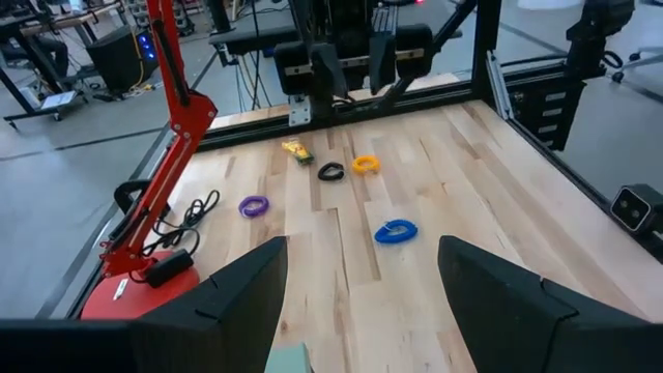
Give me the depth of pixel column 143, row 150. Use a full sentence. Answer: Pixel column 143, row 150 lies at roughly 2996 millimeters from the camera.
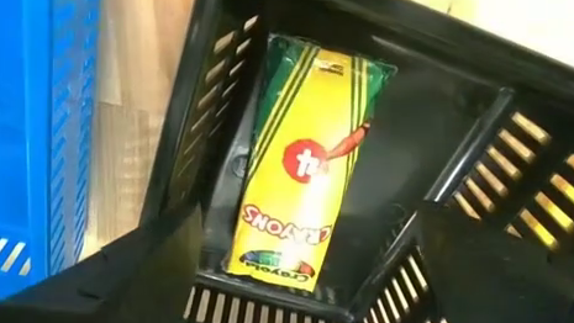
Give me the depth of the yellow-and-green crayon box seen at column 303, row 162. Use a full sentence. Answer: The yellow-and-green crayon box seen at column 303, row 162 lies at roughly 131 millimeters from the camera.
